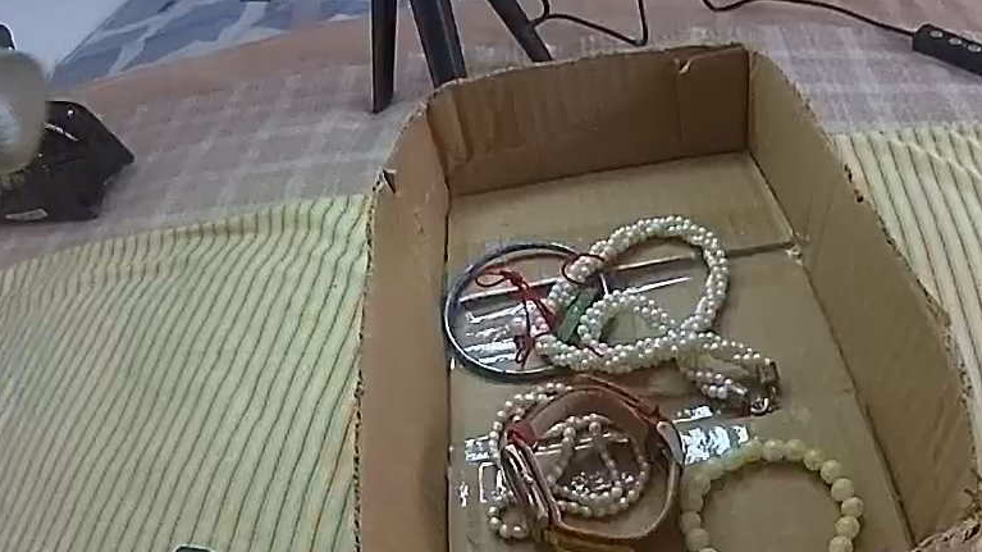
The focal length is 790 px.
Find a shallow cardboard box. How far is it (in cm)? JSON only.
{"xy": [571, 149], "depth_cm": 38.4}
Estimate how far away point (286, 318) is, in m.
0.362
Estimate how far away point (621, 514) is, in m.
0.260
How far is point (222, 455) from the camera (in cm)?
31.0
